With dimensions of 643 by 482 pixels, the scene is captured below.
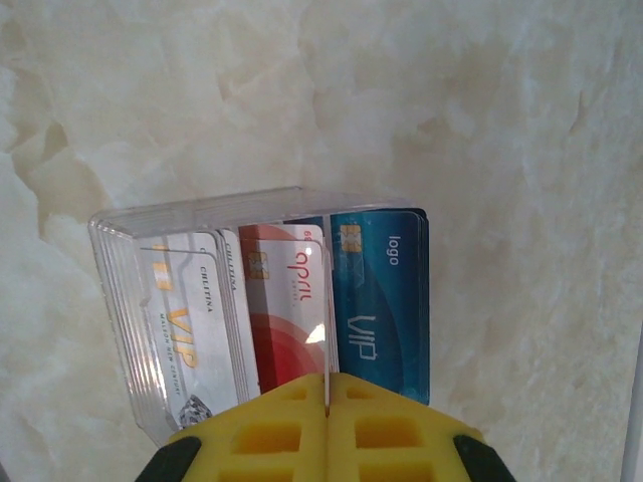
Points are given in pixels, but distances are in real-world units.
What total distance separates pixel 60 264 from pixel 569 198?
0.314 m

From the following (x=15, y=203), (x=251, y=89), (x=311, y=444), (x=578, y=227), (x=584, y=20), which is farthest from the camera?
(x=578, y=227)

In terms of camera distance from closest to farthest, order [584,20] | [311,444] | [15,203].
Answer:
[311,444] → [15,203] → [584,20]

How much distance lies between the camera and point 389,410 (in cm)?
7.2

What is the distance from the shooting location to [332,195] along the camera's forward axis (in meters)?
0.206

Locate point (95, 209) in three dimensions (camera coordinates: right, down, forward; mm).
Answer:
(-94, -15, 164)

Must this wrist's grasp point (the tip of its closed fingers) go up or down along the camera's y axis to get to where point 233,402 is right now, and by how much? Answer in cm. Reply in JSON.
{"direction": "down", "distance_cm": 2.6}

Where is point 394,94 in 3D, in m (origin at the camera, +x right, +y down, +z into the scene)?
(0.038, -0.080, 0.208)

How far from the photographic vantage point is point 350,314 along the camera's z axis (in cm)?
16.3

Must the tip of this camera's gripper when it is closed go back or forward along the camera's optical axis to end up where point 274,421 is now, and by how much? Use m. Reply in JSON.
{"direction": "back", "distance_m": 0.023}

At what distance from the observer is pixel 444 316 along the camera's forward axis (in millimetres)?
258

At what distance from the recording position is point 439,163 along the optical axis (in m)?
0.230

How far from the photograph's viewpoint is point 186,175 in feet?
0.576

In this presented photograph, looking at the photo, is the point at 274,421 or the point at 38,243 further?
the point at 38,243

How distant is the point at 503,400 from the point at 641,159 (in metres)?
0.218

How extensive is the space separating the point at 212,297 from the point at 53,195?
0.079 meters

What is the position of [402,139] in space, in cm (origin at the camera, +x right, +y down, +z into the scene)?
(4.4, -5.8, 21.6)

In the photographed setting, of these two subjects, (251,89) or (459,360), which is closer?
(251,89)

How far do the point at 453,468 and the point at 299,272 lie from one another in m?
0.100

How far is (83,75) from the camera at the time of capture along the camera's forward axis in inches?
5.99

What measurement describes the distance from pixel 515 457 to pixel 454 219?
0.736ft

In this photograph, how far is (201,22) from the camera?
16.5cm

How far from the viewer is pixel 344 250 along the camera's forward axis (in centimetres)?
15.6

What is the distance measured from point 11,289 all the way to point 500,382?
0.307 metres

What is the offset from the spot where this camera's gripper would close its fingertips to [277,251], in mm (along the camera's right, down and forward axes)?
(-17, -33, 55)

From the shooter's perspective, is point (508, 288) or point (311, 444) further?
point (508, 288)

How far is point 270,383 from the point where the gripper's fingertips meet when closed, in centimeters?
7.3
